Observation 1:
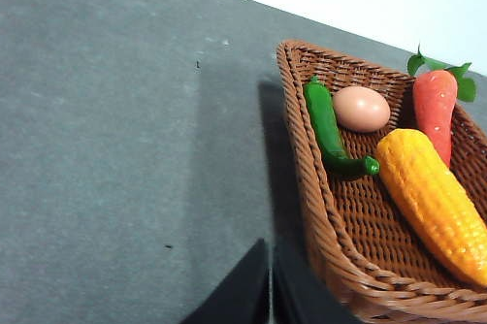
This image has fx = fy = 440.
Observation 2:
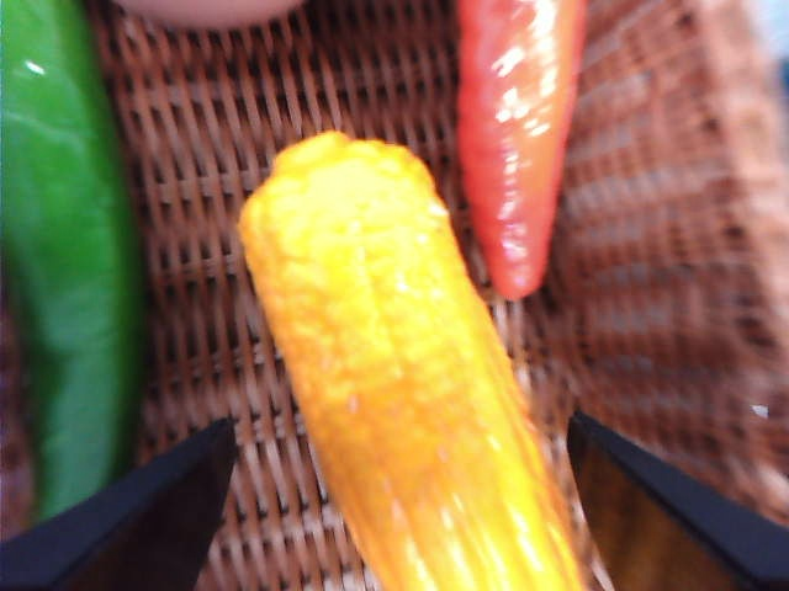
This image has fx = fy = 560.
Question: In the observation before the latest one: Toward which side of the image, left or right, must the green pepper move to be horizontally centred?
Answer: Left.

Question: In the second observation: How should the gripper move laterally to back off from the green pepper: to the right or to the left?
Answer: Right.

